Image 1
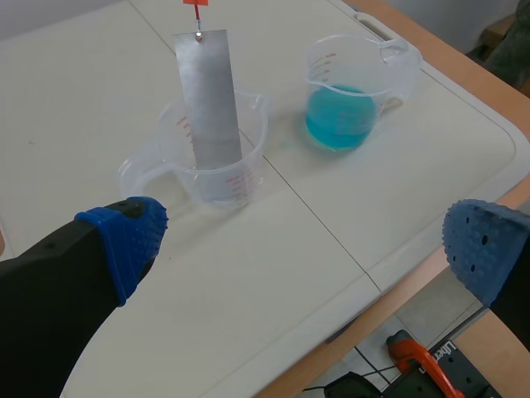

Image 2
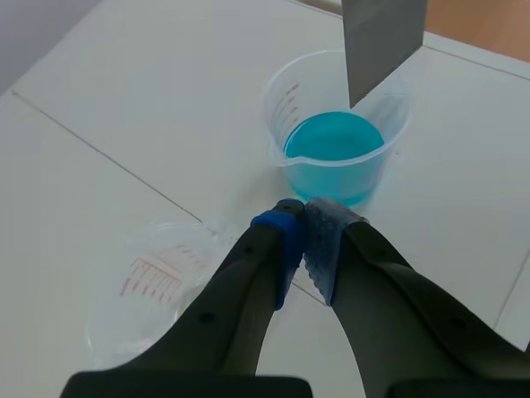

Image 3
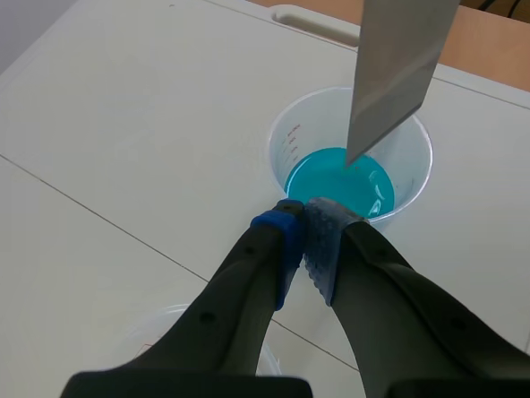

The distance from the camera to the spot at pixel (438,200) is 11in.
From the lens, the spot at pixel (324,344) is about 10in away.
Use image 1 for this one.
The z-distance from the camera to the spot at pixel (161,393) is 11in.
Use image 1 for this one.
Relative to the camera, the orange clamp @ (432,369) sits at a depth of 17in.
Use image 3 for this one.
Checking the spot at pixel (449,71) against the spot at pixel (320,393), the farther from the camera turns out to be the spot at pixel (449,71).
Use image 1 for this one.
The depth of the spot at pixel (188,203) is 14in.
